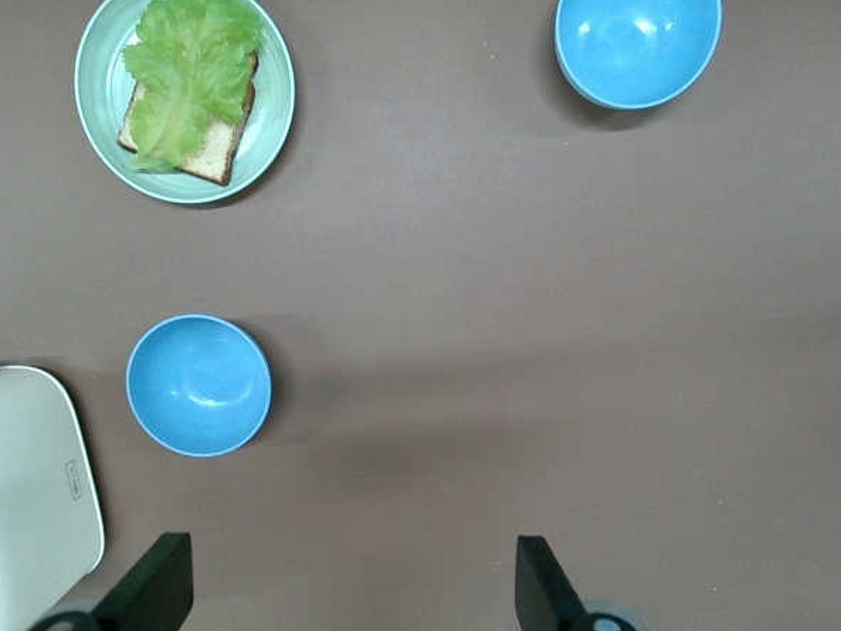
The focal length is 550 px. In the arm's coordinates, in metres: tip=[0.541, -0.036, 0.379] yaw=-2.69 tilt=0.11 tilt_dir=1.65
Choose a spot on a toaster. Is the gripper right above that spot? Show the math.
Toaster: at (16, 509)
Where the gripper would land: (396, 330)
Offset right in the picture ≈ -0.318 m
Offset up in the picture ≈ -0.129 m
Picture right, in the arm's axes = (cos(yaw), sin(yaw)) = (cos(-2.69), sin(-2.69)) = (-0.900, -0.436)
Picture up, in the arm's axes = (-sin(yaw), cos(yaw)) = (0.436, -0.900)
Move = offset right × picture right + offset up × picture up = -0.318 × (-0.900, -0.436) + (-0.129) × (0.436, -0.900) = (0.230, 0.255) m
New position = tip + move = (0.541, -0.036) + (0.230, 0.255) = (0.771, 0.219) m
Distance to move = √(0.230² + 0.255²) = 0.343 m
Lined up (within 0.02 m)? 0.343 ≥ 0.02, so no
